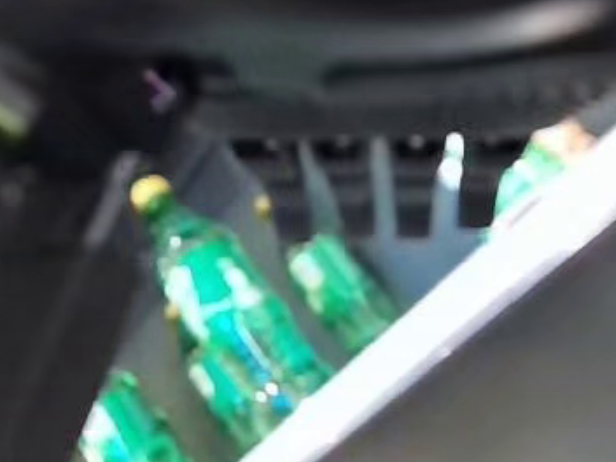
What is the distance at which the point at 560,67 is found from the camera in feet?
0.20

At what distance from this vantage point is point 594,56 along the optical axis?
2.32 inches

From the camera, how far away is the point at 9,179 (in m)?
0.08

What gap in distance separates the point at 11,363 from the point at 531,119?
0.289 feet

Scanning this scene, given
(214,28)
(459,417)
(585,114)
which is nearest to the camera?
(214,28)

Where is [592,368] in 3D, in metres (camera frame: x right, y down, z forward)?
(0.260, 0.126, 0.445)

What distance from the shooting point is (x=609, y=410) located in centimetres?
43.8

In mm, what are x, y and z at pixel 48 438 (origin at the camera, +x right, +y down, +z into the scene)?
(-46, 38, 103)

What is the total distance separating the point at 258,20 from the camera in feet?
0.19

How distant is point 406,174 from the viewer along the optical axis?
0.10m

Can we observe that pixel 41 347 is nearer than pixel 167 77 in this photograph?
No

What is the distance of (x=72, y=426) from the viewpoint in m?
0.11

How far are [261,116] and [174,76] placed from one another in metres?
0.01

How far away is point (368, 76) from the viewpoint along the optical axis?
0.07 metres

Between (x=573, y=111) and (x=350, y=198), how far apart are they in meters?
0.05

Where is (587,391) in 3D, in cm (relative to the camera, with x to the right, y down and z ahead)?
(25.8, 14.9, 45.0)

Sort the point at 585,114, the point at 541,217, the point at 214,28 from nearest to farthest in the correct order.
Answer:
the point at 214,28
the point at 541,217
the point at 585,114

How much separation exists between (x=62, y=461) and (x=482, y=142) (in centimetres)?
9.8

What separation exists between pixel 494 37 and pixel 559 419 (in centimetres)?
50.8

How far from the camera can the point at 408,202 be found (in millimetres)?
115

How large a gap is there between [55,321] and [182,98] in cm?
4.4

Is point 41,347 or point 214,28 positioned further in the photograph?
point 41,347

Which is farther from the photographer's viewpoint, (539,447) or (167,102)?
(539,447)
